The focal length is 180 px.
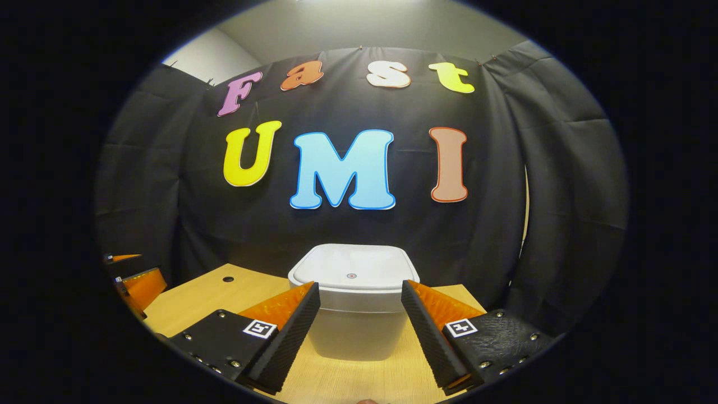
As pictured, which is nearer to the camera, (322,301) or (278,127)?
(322,301)

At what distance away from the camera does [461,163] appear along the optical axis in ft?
1.821

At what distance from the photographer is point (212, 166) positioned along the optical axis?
0.594 metres

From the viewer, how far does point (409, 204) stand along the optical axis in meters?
0.574

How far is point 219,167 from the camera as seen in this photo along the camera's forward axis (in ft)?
1.947

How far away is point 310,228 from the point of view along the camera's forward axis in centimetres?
60.1

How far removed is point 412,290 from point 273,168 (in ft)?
2.098

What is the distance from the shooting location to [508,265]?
51.9 cm

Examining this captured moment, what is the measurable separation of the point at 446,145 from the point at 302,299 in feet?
2.084

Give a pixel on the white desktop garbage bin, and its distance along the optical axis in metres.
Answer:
(353,314), 0.217 metres

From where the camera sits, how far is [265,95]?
1.920 feet

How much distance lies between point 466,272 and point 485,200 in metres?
0.346

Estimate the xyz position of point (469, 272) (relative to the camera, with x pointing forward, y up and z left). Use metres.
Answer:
(0.616, -0.312, -0.454)

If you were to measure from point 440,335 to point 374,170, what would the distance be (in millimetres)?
531

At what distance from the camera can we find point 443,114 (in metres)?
0.539

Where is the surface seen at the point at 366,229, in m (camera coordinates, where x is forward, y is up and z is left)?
(0.589, -0.081, -0.013)

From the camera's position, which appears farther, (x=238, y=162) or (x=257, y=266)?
(x=257, y=266)

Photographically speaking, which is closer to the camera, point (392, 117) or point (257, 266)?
point (392, 117)
